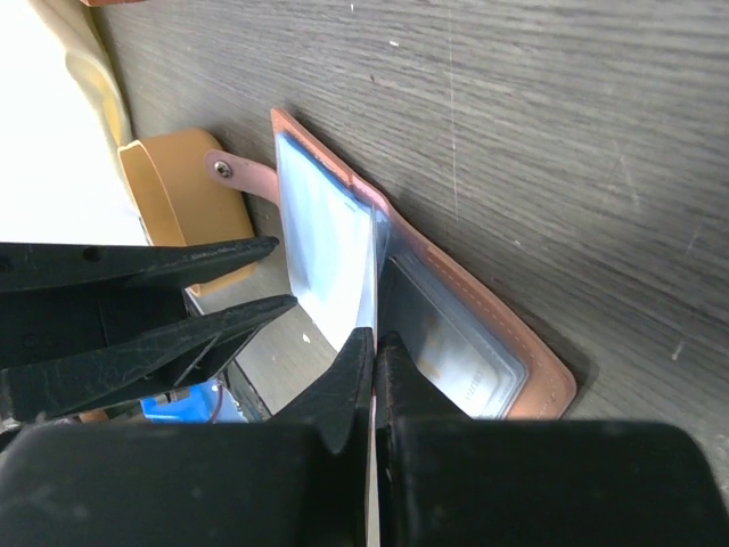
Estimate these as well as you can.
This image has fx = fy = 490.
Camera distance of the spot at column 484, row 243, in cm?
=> Close to 13.2 cm.
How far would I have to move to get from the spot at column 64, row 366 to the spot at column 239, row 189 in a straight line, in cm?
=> 11.8 cm
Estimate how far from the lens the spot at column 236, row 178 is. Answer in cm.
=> Roughly 26.0 cm from the viewpoint.
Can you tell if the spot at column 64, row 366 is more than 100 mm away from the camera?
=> Yes
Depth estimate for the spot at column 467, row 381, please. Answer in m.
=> Roughly 0.146 m from the viewpoint.
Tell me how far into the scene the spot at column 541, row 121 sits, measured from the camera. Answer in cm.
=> Depth: 10.3 cm.
